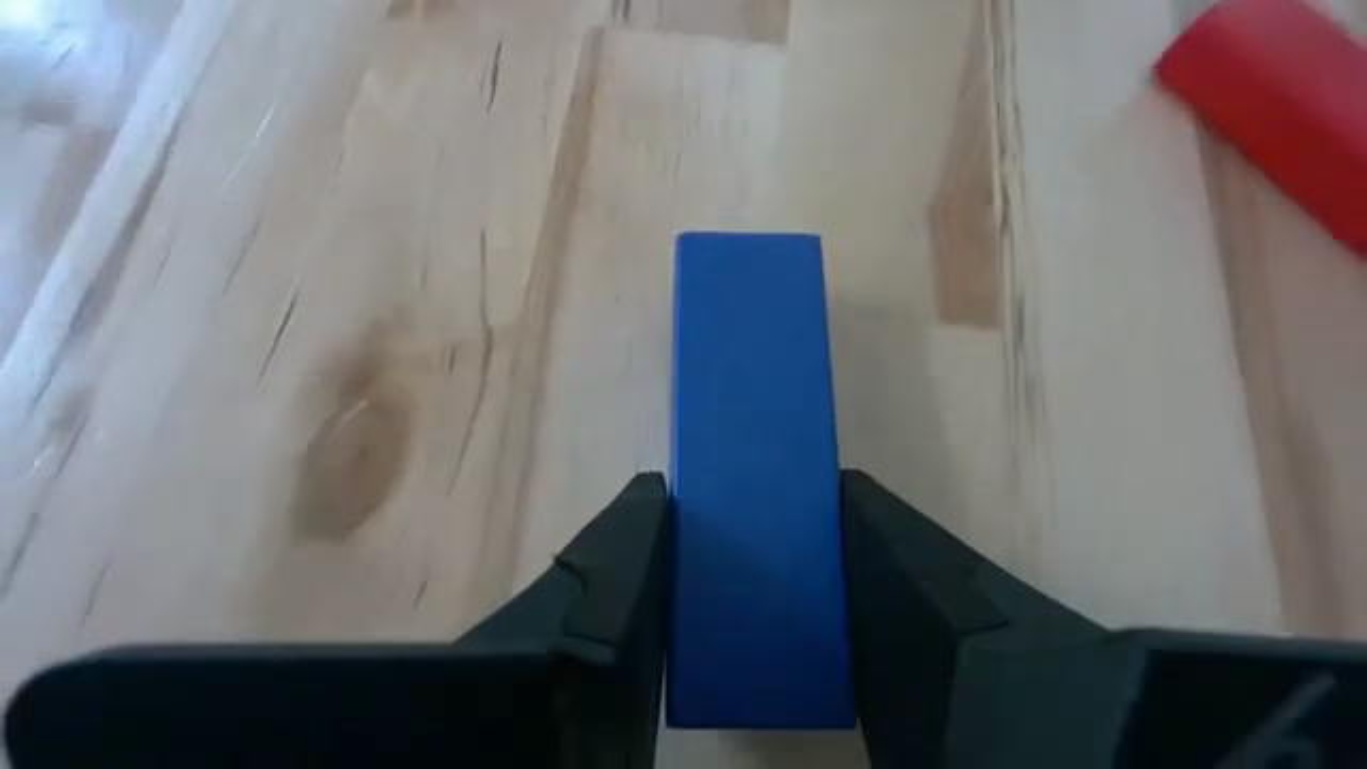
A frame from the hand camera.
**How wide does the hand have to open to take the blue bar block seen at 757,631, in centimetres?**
Something like 2.3 centimetres.

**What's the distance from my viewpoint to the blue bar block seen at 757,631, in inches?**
It's 3.5 inches away.

